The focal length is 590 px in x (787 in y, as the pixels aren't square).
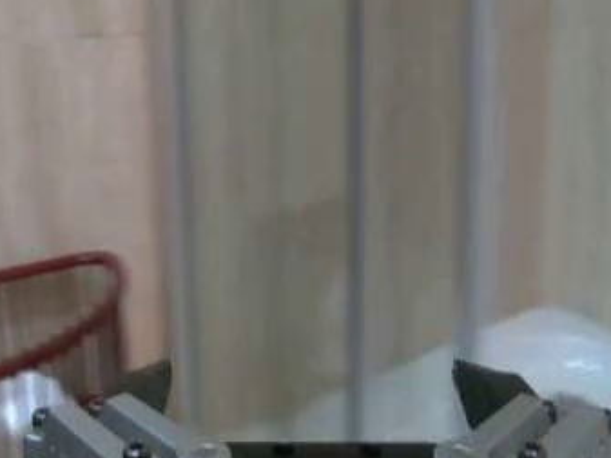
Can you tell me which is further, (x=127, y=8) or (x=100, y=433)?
(x=127, y=8)

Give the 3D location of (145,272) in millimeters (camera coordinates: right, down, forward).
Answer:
(-215, 43, 802)

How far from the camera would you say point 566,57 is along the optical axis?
1192 mm

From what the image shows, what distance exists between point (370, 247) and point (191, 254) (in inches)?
14.02

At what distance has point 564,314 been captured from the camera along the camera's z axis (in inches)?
49.17

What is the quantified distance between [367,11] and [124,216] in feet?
1.46

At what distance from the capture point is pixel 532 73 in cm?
120.0

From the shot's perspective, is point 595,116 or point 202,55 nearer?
point 202,55

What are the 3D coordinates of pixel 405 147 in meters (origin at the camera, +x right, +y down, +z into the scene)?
(0.077, -0.047, 0.454)

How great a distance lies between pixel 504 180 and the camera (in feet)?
3.53

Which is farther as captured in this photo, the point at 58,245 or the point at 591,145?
the point at 591,145

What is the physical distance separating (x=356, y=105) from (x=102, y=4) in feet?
1.34

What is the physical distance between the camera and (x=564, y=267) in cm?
124.3

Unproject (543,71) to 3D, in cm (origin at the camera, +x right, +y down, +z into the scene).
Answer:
(48.7, -24.4, 121.7)

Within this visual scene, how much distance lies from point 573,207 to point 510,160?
15.2cm

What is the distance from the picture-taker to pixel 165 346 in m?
0.81

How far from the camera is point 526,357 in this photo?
116.3 cm

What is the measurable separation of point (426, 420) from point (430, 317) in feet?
0.22

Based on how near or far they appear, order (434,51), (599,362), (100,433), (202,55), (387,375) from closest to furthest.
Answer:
(100,433) < (434,51) < (387,375) < (202,55) < (599,362)

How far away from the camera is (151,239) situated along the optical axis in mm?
797

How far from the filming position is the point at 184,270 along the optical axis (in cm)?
78.3

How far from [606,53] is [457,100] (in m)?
0.87

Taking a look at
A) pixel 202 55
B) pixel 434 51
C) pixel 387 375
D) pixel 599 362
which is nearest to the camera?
pixel 434 51
